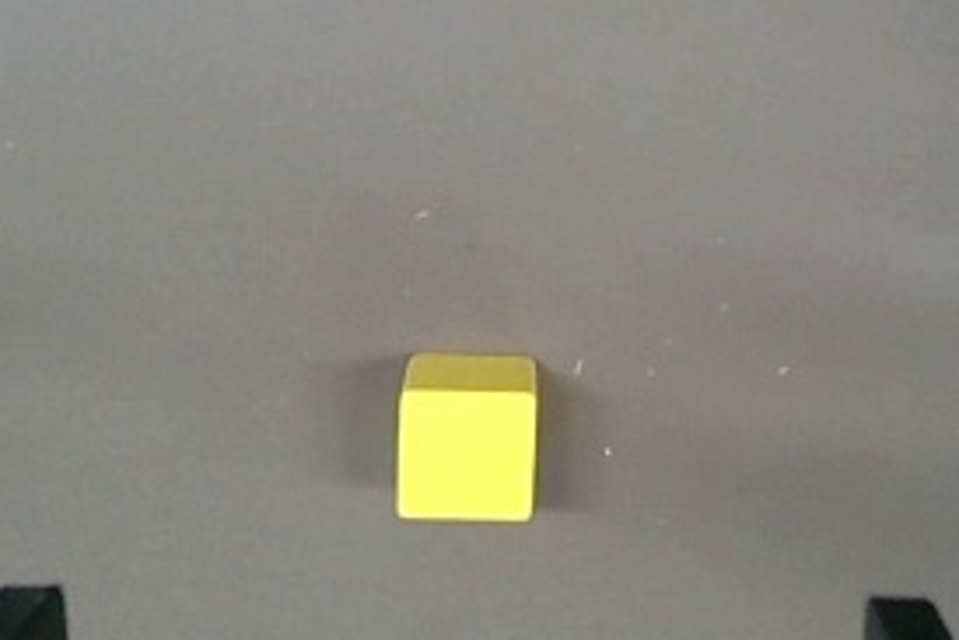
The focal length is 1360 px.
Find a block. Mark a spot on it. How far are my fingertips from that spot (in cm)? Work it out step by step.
Where the fingertips would meet: pixel (479, 631), depth ≈ 16.4 cm
Block: pixel (467, 438), depth ≈ 48.8 cm
Forward = object depth - fingertip depth = 48.8 - 16.4 = 32.4 cm
Right of the fingertips ≈ -2.6 cm
Down from the fingertips ≈ 4.9 cm
Total distance = sqrt(forward^2 + right^2 + down^2) = sqrt(32.4^2 + (-2.6)^2 + 4.9^2) = 32.9 cm
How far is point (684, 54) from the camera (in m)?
0.524
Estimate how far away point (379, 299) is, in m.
0.536
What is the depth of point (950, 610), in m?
0.549
